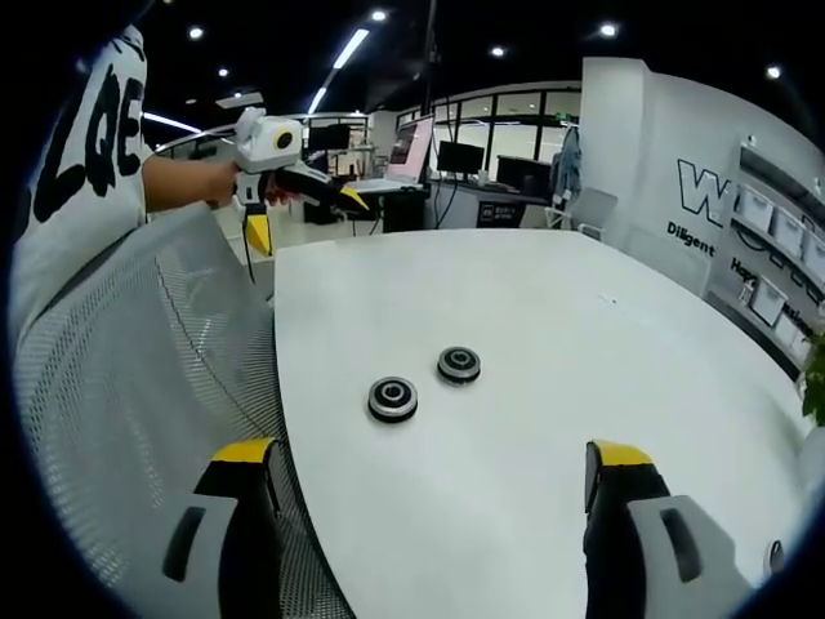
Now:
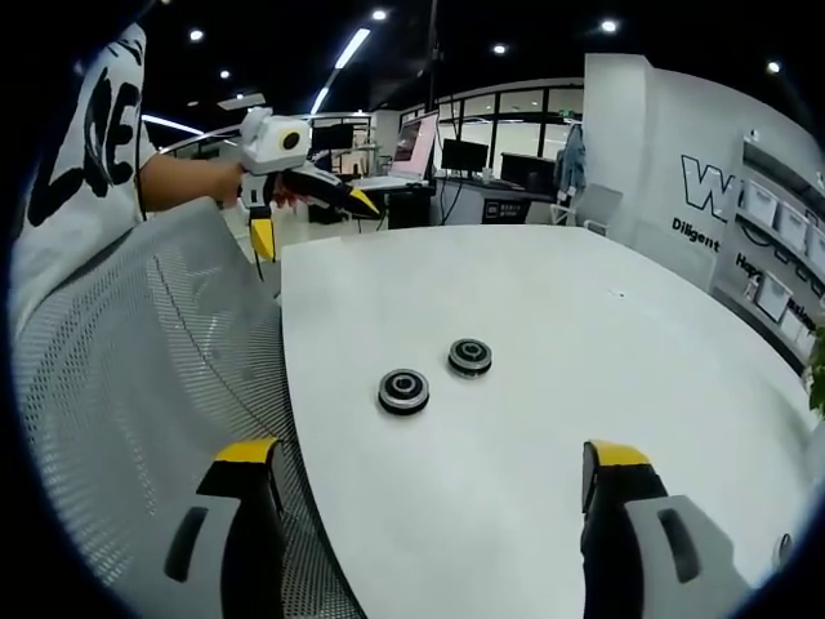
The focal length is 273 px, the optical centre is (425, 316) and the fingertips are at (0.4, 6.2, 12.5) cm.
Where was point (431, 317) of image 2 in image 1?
[421, 324]
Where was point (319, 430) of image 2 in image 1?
[309, 435]
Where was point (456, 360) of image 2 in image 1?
[445, 368]
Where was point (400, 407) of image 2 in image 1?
[390, 415]
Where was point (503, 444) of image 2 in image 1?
[492, 451]
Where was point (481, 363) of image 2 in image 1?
[470, 371]
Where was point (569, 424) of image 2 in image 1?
[561, 431]
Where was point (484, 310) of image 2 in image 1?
[473, 313]
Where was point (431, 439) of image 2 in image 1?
[421, 445]
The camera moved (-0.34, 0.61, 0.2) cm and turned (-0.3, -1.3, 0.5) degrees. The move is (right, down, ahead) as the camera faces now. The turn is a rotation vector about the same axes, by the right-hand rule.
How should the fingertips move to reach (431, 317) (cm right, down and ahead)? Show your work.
Match in image 1: (421, 324)
Lens distortion: small
Without the rotation = (421, 324) rotated by (0.3, 1.3, -0.5) degrees = (427, 323)
Parallax in y = 323 − 317 = 6 px, too small to triangulate
Depth by eye ≈ 34.6 cm
Right of the camera = (x − centre x) × depth ÷ focal length = (431 − 425) × 34.6 ÷ 273 = 0.8 cm
Down from the camera = (y − centre y) × depth ÷ focal length = (317 − 316) × 34.6 ÷ 273 = 0.1 cm
From the fingertips = (right, down, depth) − fingertips = (0.8, 0.1, 34.6) − (0.4, 6.2, 12.5) = (0.4, -6.1, 22.1) cm
If I closed now, would that point be between the fingertips? no
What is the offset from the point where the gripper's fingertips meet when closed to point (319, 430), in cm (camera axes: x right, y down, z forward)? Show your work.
Match in image 1: (309, 435)
Lens distortion: too large to triangulate
Depth by eye ≈ 19.5 cm
Right of the camera ≈ -8.5 cm
Down from the camera ≈ 9.1 cm
From the fingertips = (right, down, depth) − fingertips = (-8.5, 9.1, 19.5) − (0.4, 6.2, 12.5) = (-8.9, 2.9, 7.0) cm
If I closed now, would that point be between the fingertips? no
